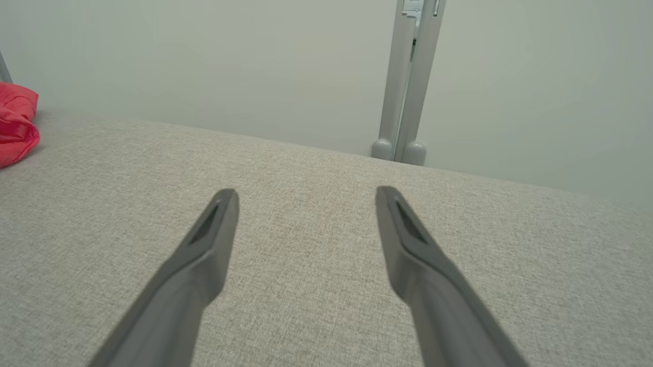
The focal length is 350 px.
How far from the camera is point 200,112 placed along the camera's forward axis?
725mm

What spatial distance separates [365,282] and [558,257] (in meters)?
0.143

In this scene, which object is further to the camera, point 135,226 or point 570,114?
point 570,114

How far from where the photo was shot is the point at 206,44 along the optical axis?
644 millimetres

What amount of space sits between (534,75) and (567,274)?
0.443m

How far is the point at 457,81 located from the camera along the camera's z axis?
23.77 inches

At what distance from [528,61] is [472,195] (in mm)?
370

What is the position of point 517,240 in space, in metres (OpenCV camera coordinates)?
(0.139, 0.042, 0.268)

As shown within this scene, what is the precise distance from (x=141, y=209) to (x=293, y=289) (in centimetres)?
14.1

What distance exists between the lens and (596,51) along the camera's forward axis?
21.29 inches

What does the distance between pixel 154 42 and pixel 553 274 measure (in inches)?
28.89

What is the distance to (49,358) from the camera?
0.160m

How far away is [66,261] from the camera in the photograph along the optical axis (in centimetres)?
21.1

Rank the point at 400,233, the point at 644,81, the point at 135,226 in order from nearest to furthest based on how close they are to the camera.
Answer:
the point at 400,233 < the point at 135,226 < the point at 644,81

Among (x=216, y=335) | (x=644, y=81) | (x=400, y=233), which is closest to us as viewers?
(x=400, y=233)

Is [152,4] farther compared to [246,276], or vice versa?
[152,4]

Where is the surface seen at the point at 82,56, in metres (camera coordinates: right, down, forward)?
(-0.540, -0.281, 0.703)

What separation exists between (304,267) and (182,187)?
13.6 cm

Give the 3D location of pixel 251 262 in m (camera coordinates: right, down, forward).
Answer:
(-0.049, 0.051, 0.224)

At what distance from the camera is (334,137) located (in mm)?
700

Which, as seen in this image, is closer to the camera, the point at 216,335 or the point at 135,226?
the point at 216,335

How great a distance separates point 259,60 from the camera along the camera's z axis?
0.643 m

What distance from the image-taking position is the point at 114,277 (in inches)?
8.06
